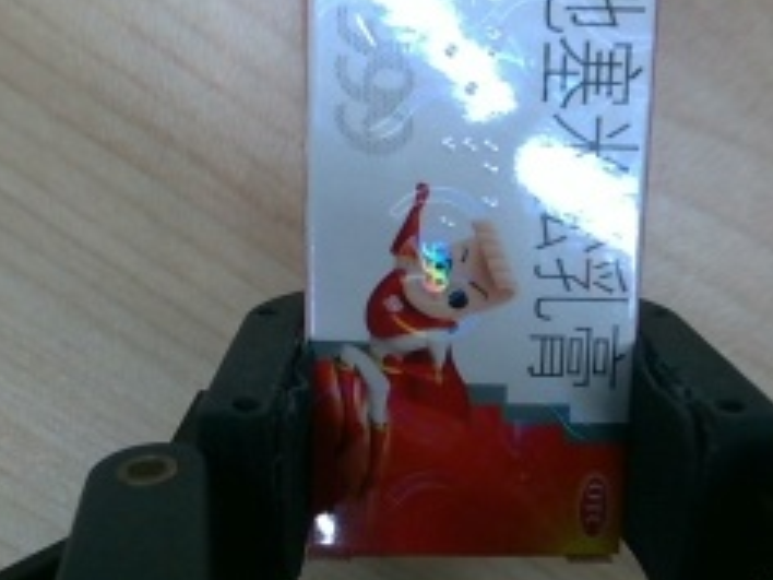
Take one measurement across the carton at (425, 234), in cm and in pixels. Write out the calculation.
True size ≈ 3.8 cm
Edge pixels: (306, 234), (640, 234)
Size in pixels = 640 − 306 = 334 px
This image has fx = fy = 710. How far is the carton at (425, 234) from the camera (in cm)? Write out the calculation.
Depth = focal length × true size / size in pixels = 710 × 3.8 / 334 = 8.1 cm
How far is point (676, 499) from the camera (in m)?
0.076
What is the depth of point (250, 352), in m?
0.082
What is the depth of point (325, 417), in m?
0.085
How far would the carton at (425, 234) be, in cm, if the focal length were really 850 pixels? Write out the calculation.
Depth = focal length × true size / size in pixels = 850 × 3.8 / 334 = 9.7 cm
